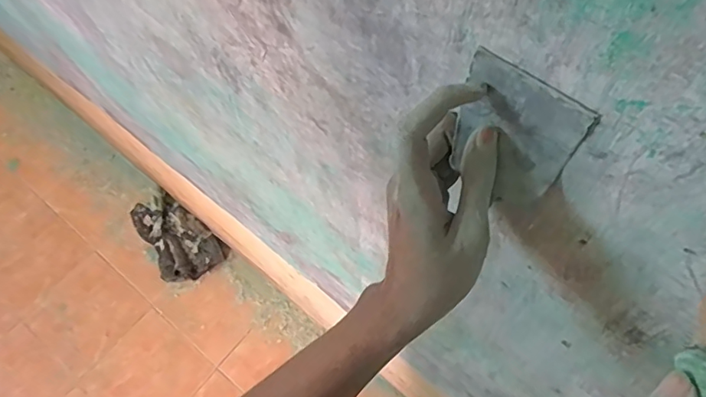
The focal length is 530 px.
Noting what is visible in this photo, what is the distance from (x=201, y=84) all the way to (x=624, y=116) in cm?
53.6

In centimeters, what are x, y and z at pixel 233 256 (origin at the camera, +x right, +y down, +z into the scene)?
(-39.3, 18.9, 174.3)

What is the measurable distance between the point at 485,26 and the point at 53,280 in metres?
1.827

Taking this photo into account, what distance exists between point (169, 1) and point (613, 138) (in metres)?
0.449

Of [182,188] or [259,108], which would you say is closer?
[259,108]

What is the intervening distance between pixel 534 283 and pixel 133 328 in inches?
59.21

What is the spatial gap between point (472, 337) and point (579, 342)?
0.727 feet

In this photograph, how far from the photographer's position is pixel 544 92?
265 millimetres

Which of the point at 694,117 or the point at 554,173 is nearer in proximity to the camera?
the point at 694,117

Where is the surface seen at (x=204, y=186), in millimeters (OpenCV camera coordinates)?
(-342, -27, 1223)

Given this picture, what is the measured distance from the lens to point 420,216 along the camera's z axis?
31.5 centimetres

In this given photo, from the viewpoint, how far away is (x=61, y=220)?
1895 mm

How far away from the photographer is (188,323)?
1643 mm

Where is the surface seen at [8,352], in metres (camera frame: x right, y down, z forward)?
(-1.087, 0.485, 1.680)

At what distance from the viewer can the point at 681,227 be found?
0.275 metres

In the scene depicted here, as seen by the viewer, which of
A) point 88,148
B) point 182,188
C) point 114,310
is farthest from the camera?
point 88,148

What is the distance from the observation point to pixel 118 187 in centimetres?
191.5

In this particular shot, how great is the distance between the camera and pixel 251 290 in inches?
65.56

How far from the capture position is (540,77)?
262 millimetres

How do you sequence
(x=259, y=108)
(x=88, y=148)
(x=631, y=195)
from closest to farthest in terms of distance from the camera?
(x=631, y=195), (x=259, y=108), (x=88, y=148)

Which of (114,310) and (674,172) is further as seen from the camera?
(114,310)

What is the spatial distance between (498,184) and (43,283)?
70.81 inches

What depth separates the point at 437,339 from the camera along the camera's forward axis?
0.798 meters
